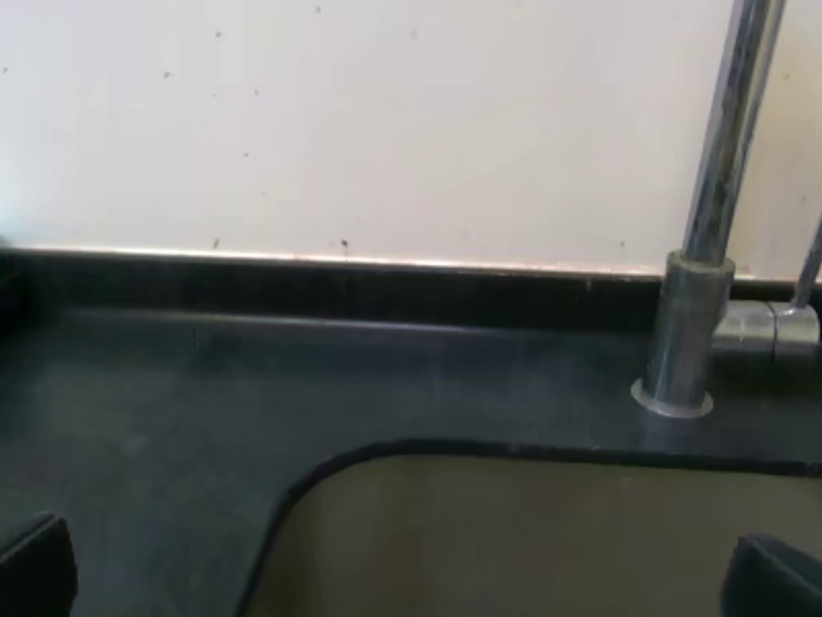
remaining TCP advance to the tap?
28.5 centimetres

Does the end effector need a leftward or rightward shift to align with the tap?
right

